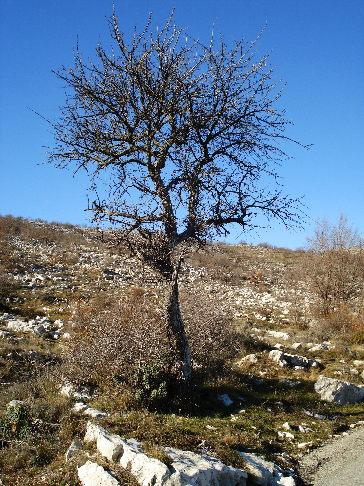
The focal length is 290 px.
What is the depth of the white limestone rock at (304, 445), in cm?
476.6
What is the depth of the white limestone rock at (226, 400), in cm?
633.2
